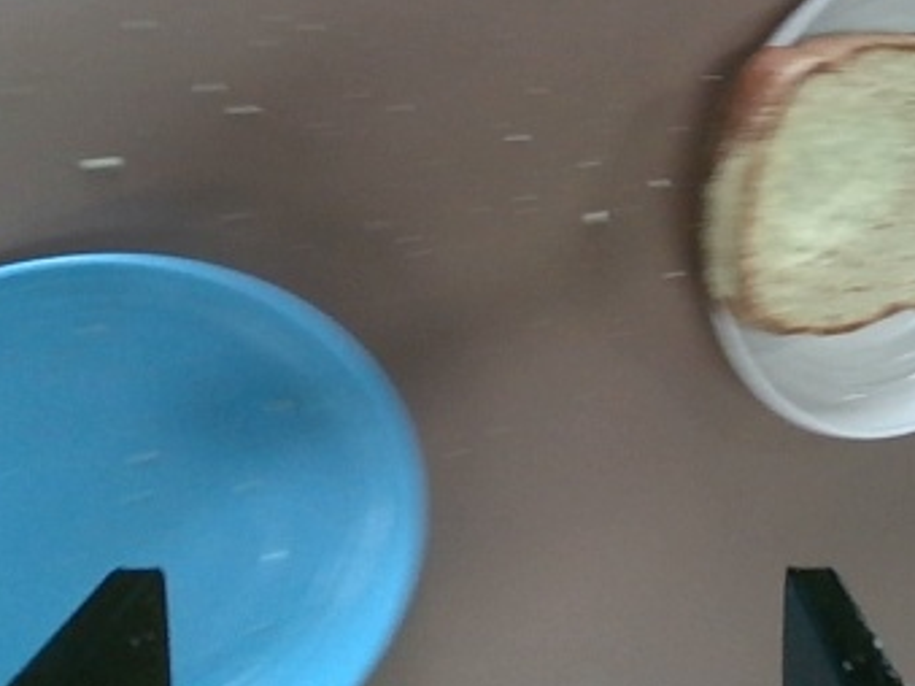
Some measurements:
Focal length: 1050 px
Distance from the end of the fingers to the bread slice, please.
9.8 inches.
